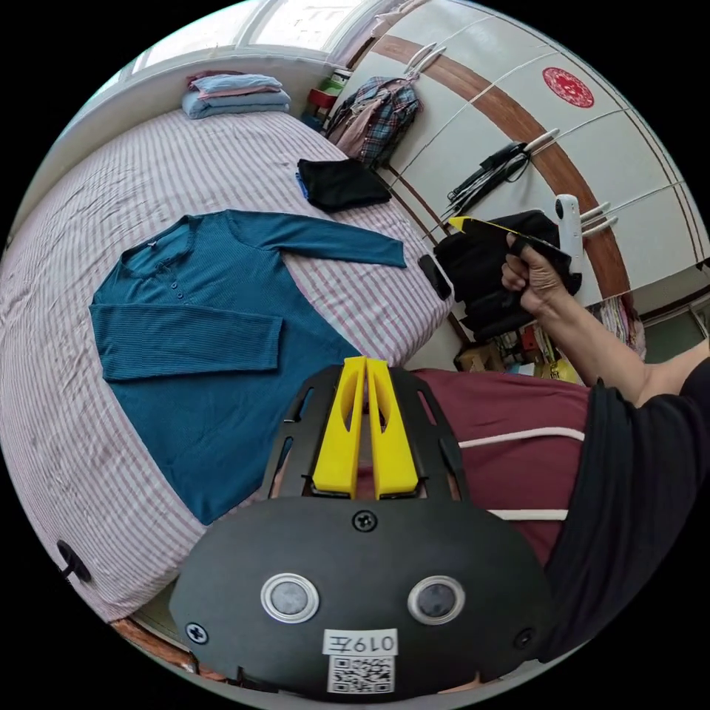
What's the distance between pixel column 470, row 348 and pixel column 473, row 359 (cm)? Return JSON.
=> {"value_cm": 20.8}
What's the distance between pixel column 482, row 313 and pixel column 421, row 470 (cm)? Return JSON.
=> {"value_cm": 155.1}
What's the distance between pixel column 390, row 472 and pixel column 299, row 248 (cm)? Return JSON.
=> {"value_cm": 62.4}
